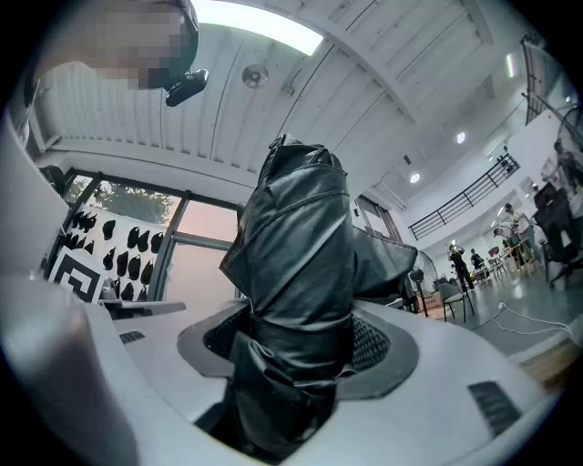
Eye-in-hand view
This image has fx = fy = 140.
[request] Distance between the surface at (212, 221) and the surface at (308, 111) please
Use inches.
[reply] about 70.3 in
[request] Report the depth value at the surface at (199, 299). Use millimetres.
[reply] about 1184 mm
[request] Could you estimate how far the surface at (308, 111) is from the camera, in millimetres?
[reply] about 1206 mm
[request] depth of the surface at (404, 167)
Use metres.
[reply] about 3.714 m
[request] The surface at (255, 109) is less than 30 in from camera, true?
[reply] no
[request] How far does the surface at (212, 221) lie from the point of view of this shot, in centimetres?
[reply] about 170.0 cm
